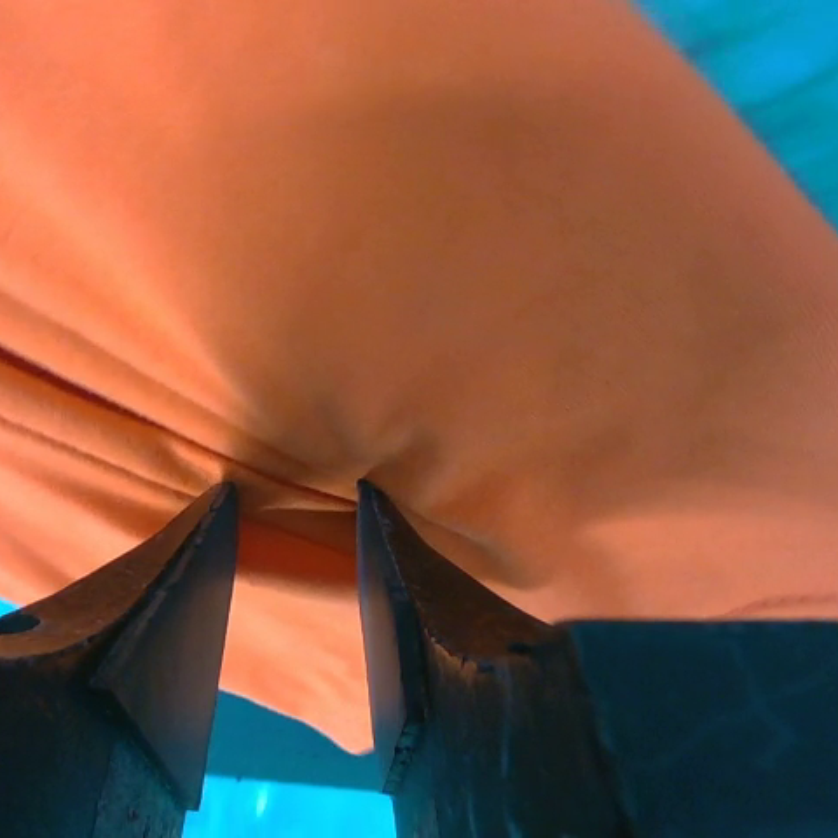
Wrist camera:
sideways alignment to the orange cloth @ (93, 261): 0.031 m to the left
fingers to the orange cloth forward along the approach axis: 0.007 m
